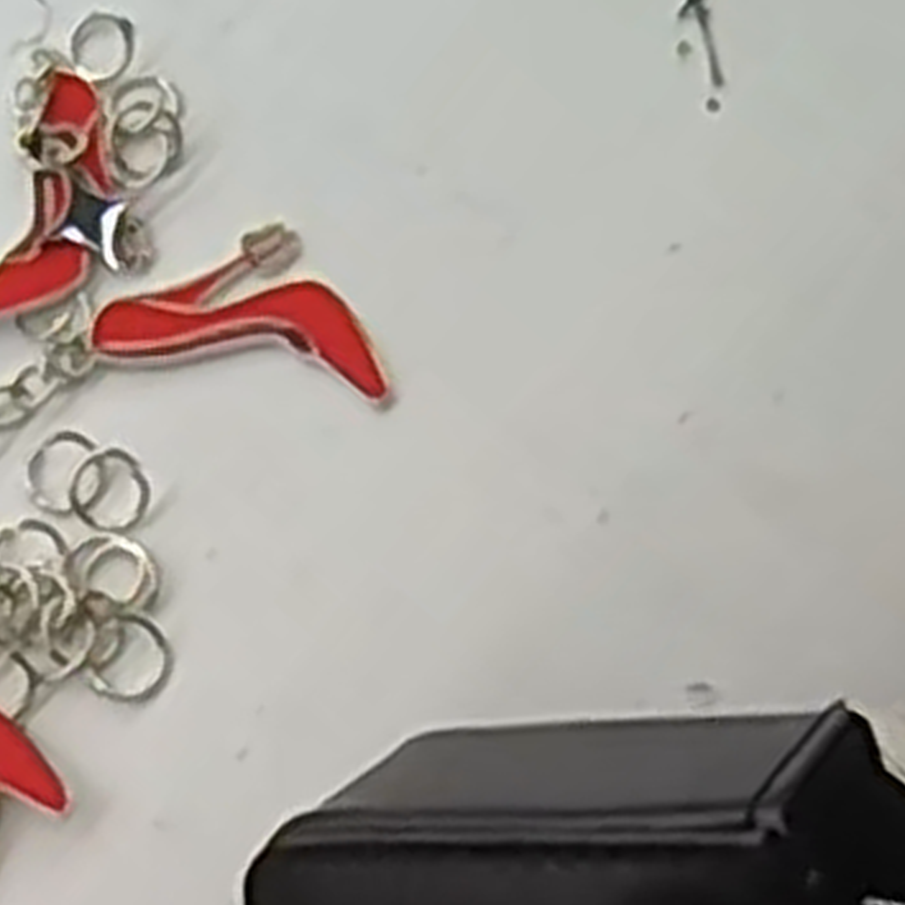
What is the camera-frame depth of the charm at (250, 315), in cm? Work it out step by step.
Edges: (89, 335), (390, 383)
Actual span across the line of sight ≈ 4.8 cm
Span in the image = √((390 - 89)² + (383 - 335)²) = 305 px
Focal length ≈ 1790 px
Depth = focal length × actual span / span in the image = 1790 × 4.8 / 305 = 28.2 cm
